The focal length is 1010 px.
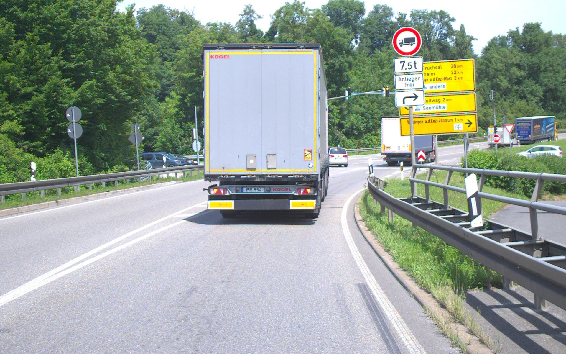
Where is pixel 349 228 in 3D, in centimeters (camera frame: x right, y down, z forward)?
(143, 115, 2113)

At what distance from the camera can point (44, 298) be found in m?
10.6

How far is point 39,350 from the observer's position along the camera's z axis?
7.92 meters

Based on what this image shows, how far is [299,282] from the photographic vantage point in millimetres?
12314

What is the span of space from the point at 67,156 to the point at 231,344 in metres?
34.7

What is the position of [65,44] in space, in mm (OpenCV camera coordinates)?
(-9202, -5447, 43063)

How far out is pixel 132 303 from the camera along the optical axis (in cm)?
1047

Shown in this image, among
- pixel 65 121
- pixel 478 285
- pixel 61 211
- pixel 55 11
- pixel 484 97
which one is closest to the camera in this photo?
pixel 478 285

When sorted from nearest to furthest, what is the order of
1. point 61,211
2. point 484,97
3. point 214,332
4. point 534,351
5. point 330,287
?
point 534,351 < point 214,332 < point 330,287 < point 61,211 < point 484,97

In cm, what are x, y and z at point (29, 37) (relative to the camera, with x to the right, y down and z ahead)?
(-1105, -592, 4440)

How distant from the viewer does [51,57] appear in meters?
40.7

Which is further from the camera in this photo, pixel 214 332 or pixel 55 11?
pixel 55 11

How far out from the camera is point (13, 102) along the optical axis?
39.8 metres

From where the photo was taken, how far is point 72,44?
43580mm

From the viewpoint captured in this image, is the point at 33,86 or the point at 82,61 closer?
the point at 33,86

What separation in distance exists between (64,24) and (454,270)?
3425 cm

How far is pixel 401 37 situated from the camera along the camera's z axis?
2062 cm

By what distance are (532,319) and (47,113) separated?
34205 mm

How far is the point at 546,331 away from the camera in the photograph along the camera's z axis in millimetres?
8214

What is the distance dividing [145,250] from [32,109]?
82.5ft

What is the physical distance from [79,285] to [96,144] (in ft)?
115

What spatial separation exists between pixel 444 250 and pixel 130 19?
38.9 m

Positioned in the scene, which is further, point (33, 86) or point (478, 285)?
point (33, 86)
